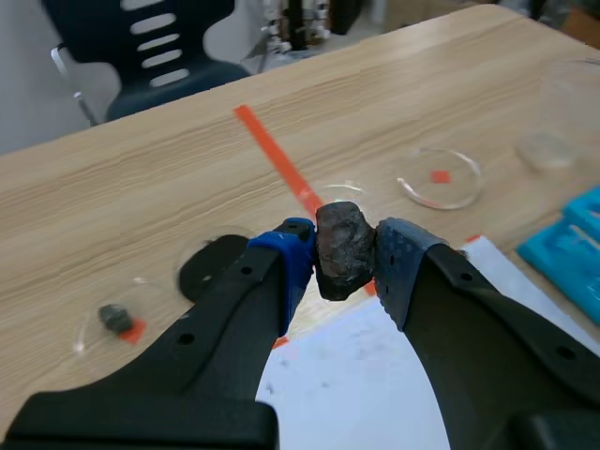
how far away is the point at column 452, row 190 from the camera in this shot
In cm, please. Close to 40.1 cm.
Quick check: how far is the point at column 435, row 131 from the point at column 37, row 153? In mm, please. About 501 mm, straight-line.
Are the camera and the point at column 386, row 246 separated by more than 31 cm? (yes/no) no
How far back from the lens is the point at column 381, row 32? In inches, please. That's 88.8 in.
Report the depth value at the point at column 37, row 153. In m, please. The camera is 0.458 m from the point at column 37, row 153.
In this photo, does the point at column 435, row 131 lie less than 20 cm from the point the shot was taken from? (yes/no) no
